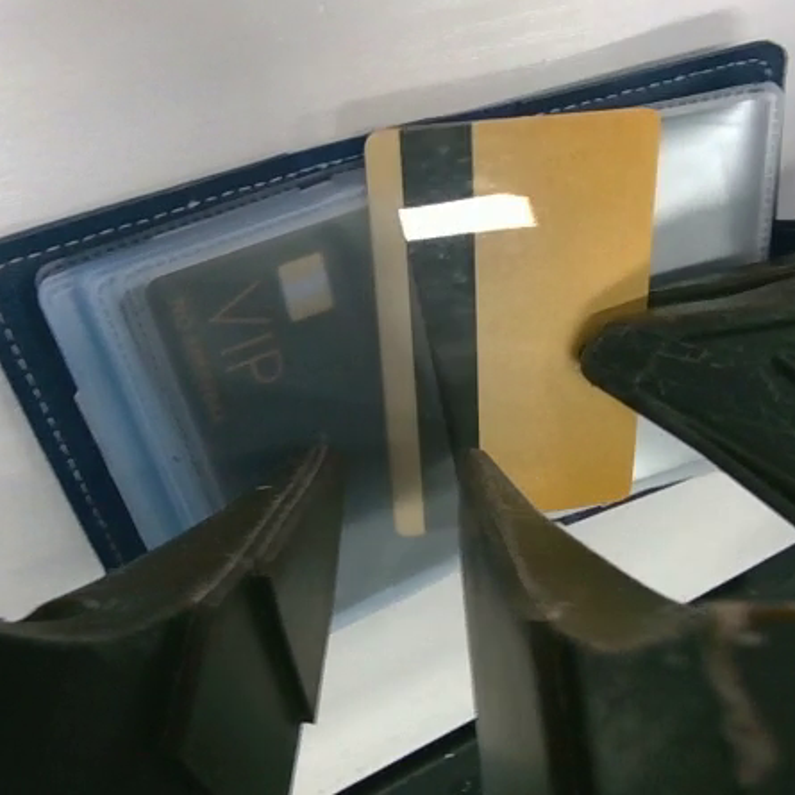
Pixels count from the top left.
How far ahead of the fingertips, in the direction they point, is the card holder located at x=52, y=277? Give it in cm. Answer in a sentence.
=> The gripper's remaining advance to be level with the card holder located at x=52, y=277 is 0.6 cm.
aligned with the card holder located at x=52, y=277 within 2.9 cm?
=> no
